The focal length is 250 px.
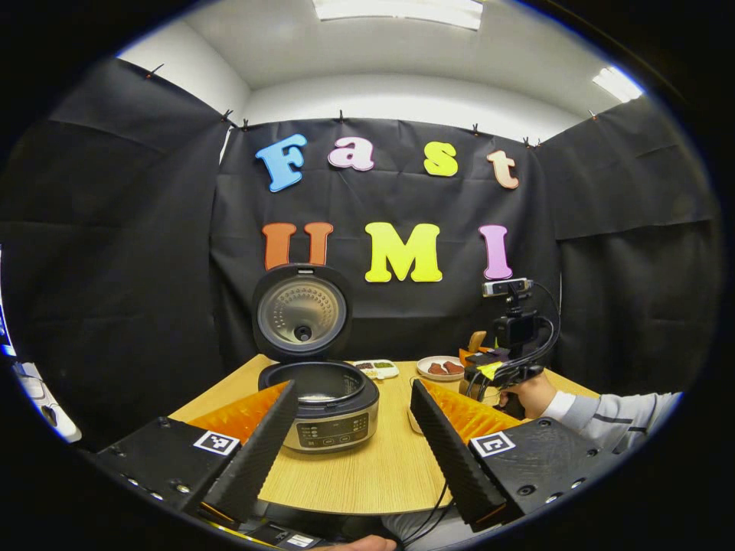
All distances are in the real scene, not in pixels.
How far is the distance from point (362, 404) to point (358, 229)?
2.663 ft

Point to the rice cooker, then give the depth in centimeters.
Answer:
[325,409], 32.5 centimeters

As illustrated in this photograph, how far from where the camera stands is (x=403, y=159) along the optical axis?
1048 mm

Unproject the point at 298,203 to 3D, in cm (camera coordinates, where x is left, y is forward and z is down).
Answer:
(30.4, 100.5, -35.9)

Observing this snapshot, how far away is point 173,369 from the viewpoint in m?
0.669

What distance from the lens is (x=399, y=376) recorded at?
0.740 metres

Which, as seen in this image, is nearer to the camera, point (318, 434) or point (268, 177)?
point (318, 434)

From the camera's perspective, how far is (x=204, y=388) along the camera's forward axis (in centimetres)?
79.5

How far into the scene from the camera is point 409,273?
1.024 meters

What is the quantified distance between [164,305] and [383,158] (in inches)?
47.23

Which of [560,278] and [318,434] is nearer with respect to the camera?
[318,434]

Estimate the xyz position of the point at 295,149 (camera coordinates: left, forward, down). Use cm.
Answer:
(34.7, 101.0, -70.0)

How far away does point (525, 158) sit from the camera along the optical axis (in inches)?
40.65

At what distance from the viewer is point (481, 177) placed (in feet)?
3.440

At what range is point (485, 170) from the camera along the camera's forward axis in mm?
1053

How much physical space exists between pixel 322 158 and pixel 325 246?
496 millimetres

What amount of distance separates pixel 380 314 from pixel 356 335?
0.145m

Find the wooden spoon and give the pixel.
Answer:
[476, 340]

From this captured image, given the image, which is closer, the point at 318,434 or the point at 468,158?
the point at 318,434
